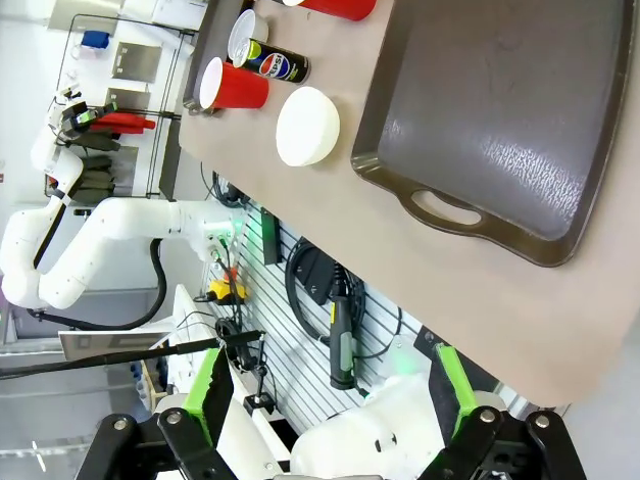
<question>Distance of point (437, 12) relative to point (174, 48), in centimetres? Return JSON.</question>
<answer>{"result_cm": 466.1}</answer>
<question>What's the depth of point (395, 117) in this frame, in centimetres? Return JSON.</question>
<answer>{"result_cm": 42.3}</answer>
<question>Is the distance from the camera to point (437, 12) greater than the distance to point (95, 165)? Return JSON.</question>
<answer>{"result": false}</answer>
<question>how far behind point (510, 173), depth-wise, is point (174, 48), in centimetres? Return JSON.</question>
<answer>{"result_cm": 367.6}</answer>
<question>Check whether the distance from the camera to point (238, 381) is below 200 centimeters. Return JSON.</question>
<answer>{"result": true}</answer>
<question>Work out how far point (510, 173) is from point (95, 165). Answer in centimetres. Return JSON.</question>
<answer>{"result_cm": 474.7}</answer>
